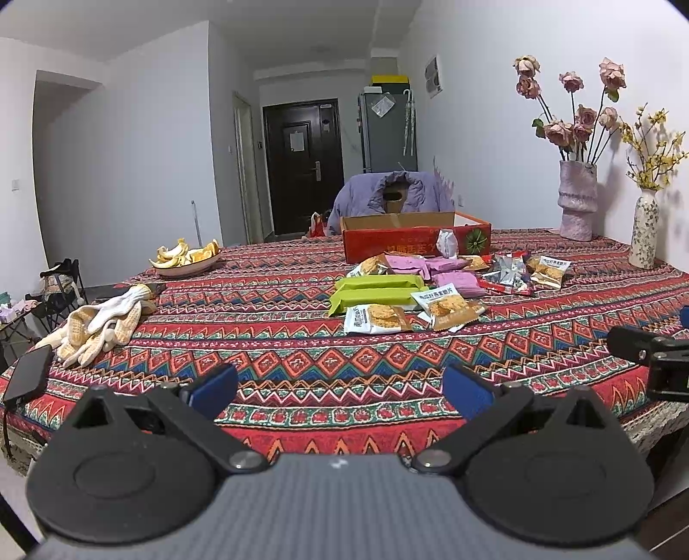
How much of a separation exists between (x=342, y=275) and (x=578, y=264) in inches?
20.52

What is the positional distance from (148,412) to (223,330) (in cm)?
35.9

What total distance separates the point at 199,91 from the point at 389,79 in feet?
6.50

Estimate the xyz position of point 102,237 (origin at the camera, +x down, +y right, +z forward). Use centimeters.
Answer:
(-55.7, -267.8, 283.9)

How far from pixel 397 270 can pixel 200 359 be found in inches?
13.45

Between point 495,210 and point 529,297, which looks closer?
point 529,297

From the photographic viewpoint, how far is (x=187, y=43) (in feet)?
7.22

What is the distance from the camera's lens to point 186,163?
265.4 centimetres

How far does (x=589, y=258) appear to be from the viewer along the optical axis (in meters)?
0.60

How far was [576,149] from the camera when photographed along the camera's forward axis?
2.223 feet

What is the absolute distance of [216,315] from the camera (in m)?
0.47

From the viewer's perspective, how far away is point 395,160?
314.8cm

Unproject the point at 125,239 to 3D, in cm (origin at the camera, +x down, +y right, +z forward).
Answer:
(-50.8, -232.7, 287.3)

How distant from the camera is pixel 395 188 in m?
1.51

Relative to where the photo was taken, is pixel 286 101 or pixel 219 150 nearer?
pixel 219 150

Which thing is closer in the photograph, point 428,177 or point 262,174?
point 428,177

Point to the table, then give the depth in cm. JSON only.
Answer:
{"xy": [280, 343], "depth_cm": 37.7}

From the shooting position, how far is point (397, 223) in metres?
0.87
